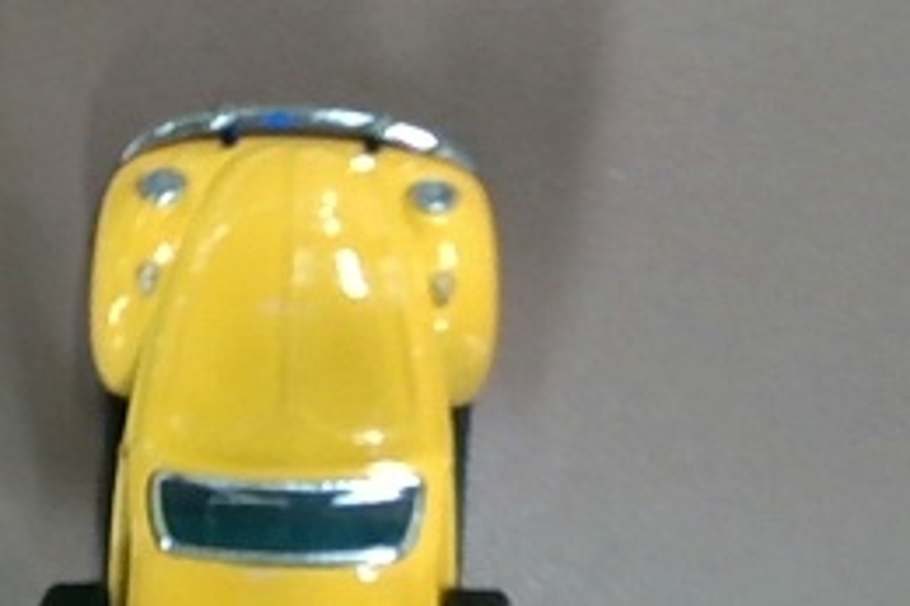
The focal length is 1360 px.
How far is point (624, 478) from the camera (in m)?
0.175
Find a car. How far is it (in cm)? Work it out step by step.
Pixel: (285, 558)
Endpoints: (110, 537), (456, 537)
Apparent size = 456 - 110 = 346 px
True size: about 3.7 cm
Depth = focal length * true size / apparent size = 1360 * 3.7 / 346 = 14.5 cm
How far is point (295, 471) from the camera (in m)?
0.139
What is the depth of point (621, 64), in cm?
16.5
